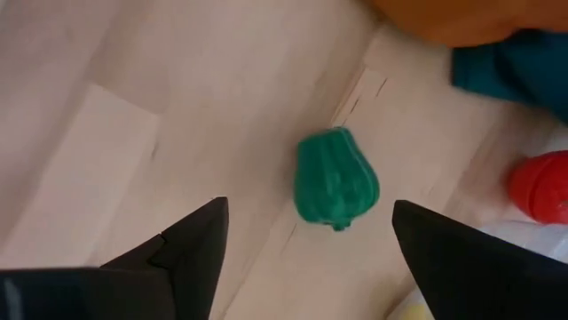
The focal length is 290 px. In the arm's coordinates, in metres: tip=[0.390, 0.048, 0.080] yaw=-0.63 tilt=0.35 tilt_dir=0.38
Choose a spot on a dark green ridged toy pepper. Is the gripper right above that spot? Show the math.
Dark green ridged toy pepper: pixel (335, 182)
Spot straight below the gripper: (275, 183)
Offset right in the picture ≈ 0.027 m
Offset up in the picture ≈ 0.006 m
Picture right, in the arm's axes = (cos(yaw), sin(yaw)) = (cos(-0.63), sin(-0.63)) = (0.808, -0.589)
Picture up, in the arm's axes = (-sin(yaw), cos(yaw)) = (0.589, 0.808)
Move = offset right × picture right + offset up × picture up = 0.027 × (0.808, -0.589) + 0.006 × (0.589, 0.808) = (0.025, -0.011) m
Target = tip + move = (0.390, 0.048) + (0.025, -0.011) = (0.415, 0.037) m
Length of the move = √(0.025² + (-0.011)²) = 0.027 m
Lined up (within 0.02 m)? 0.027 ≥ 0.02, so no
